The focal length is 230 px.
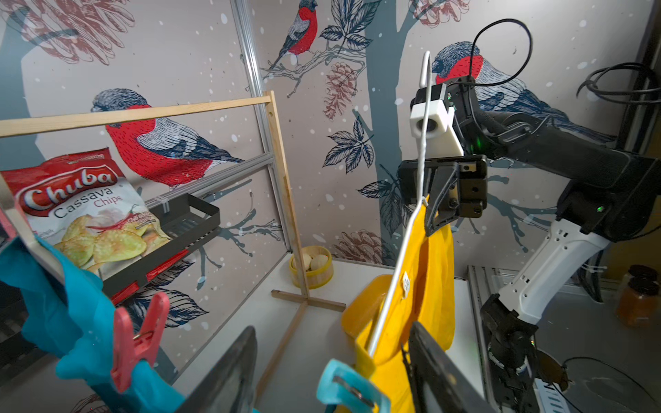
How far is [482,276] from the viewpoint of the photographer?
2.516 ft

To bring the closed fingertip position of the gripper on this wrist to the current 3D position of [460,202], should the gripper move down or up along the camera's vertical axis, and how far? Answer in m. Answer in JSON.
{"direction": "up", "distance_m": 0.049}

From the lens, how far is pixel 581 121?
22.33 inches

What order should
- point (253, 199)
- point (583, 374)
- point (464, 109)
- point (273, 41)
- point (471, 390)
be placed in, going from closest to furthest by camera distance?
1. point (471, 390)
2. point (464, 109)
3. point (583, 374)
4. point (273, 41)
5. point (253, 199)

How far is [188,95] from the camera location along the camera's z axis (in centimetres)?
66.0

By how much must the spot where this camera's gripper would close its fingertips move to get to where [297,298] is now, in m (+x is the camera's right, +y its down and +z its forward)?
(-0.104, 0.252, 0.681)

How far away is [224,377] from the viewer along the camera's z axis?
0.223ft

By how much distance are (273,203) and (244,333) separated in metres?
0.98

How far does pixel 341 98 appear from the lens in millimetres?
770

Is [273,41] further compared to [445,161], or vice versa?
[273,41]

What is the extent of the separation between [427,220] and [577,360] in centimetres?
60.2

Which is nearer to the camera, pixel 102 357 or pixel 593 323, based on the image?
pixel 102 357

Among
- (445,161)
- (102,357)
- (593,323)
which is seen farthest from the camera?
(593,323)

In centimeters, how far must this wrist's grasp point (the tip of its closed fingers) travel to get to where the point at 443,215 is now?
22.2

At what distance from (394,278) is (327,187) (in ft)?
2.53

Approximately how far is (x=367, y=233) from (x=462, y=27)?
0.66 metres

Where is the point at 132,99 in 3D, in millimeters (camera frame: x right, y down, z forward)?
(-459, -223, 542)

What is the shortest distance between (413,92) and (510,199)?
0.41 metres

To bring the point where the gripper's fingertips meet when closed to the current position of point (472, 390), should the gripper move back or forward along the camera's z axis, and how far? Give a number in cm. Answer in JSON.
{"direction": "back", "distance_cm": 3.1}

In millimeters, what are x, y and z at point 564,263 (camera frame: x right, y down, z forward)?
(422, 103, 415)

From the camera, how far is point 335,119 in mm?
804

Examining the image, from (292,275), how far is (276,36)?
2.553 ft

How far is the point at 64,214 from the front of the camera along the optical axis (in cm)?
39.4

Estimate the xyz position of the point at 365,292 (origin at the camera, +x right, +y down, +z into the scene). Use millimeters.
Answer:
(111, 258, 704)

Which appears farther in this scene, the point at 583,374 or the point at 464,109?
the point at 583,374

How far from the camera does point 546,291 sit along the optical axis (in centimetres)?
43.4

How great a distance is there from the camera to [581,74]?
53.7 cm
